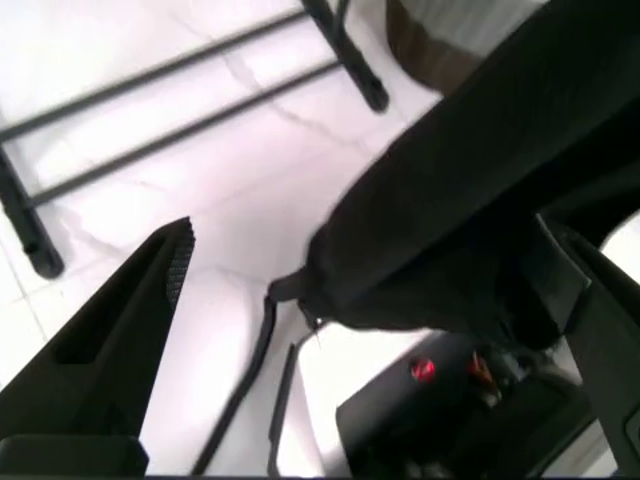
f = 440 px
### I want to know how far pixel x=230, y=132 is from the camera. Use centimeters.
Pixel x=230, y=132 sits about 88.7 centimeters away.

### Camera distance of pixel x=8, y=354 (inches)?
It's about 28.3 inches away.

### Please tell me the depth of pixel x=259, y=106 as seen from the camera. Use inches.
It's roughly 35.9 inches from the lens.

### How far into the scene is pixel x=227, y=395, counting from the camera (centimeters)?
Close to 76.1 centimeters.

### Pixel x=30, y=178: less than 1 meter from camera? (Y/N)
Y

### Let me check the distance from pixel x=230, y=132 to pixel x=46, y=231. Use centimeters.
My estimate is 38.8 centimeters.

